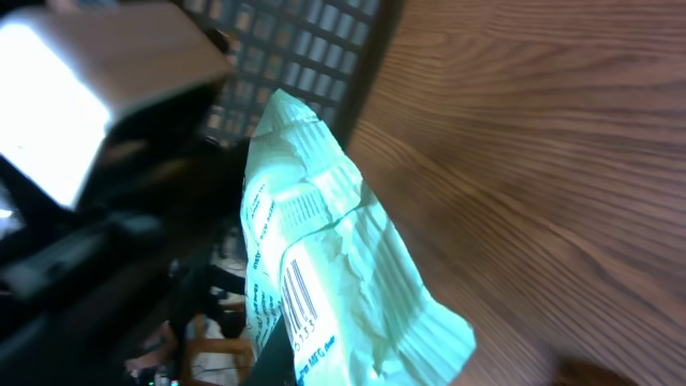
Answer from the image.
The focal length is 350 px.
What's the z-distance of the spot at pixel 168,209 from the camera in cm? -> ~11.9 centimeters.
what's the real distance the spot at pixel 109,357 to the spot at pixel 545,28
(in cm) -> ~34.0 centimeters.
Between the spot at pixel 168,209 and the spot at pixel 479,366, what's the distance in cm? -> ~26.3 centimeters.
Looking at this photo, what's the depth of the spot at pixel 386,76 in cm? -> ~45.0 centimeters.
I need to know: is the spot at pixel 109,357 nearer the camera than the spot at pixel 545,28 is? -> Yes.
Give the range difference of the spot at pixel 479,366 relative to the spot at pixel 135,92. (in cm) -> ~20.0 centimeters.
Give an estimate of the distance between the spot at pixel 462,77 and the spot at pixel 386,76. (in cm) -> ~13.0 centimeters.
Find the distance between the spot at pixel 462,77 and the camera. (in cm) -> ~34.1 centimeters.
